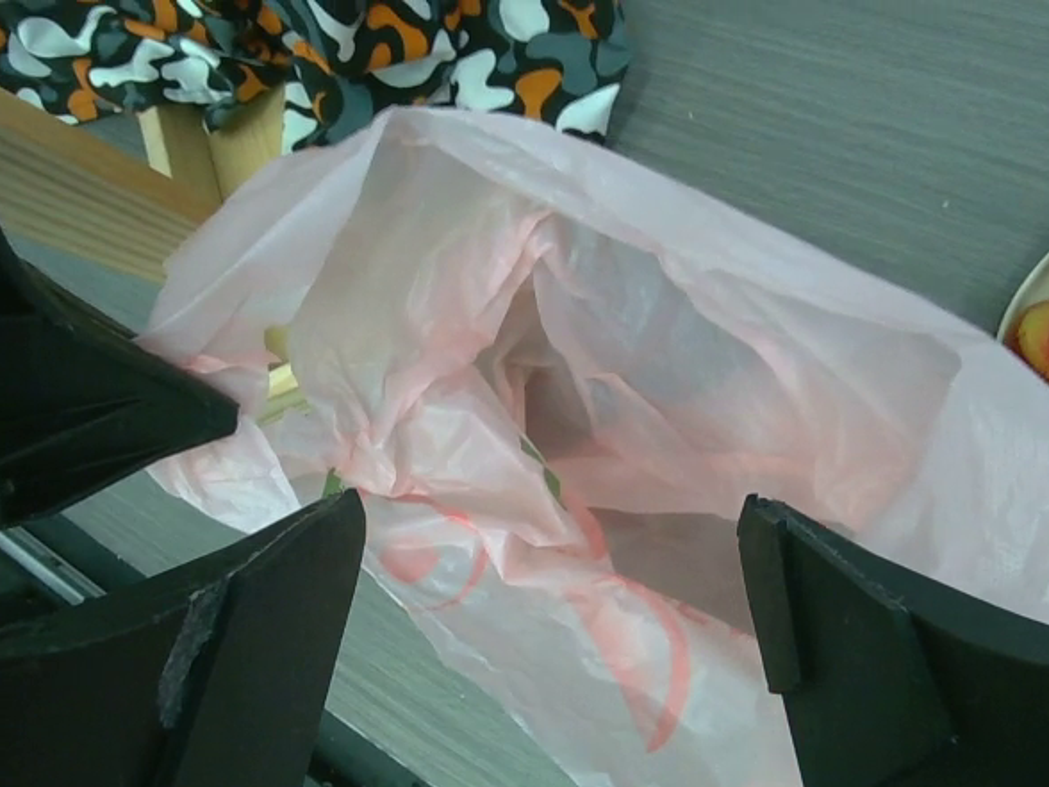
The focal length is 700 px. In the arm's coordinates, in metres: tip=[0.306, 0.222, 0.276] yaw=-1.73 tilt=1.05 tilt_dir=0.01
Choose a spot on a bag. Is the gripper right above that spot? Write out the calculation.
Bag: pixel (580, 477)
Spot straight below the gripper: (685, 527)
Offset right in the picture ≈ -0.055 m
Offset up in the picture ≈ 0.027 m
Picture right, in the arm's axes = (cos(yaw), sin(yaw)) = (cos(-1.73), sin(-1.73)) = (-0.159, -0.987)
Picture up, in the arm's axes = (-sin(yaw), cos(yaw)) = (0.987, -0.159)
Move = offset right * picture right + offset up * picture up = -0.055 * (-0.159, -0.987) + 0.027 * (0.987, -0.159) = (0.035, 0.050) m
Target = tip + move = (0.306, 0.222) + (0.035, 0.050) = (0.341, 0.272) m
Length of the move = sqrt(0.035^2 + 0.050^2) = 0.061 m
Lined up (within 0.02 m)? 0.061 >= 0.02, so no
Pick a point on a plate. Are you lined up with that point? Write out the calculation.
Plate: pixel (1044, 284)
Spot straight below the gripper: (685, 527)
Offset right in the picture ≈ 0.184 m
Offset up in the picture ≈ 0.121 m
Picture right, in the arm's axes = (cos(yaw), sin(yaw)) = (cos(-1.73), sin(-1.73)) = (-0.159, -0.987)
Picture up, in the arm's axes = (-sin(yaw), cos(yaw)) = (0.987, -0.159)
Move = offset right * picture right + offset up * picture up = 0.184 * (-0.159, -0.987) + 0.121 * (0.987, -0.159) = (0.090, -0.201) m
Target = tip + move = (0.306, 0.222) + (0.090, -0.201) = (0.396, 0.021) m
Length of the move = sqrt(0.090^2 + (-0.201)^2) = 0.220 m
Lined up (within 0.02 m)? 0.220 >= 0.02, so no
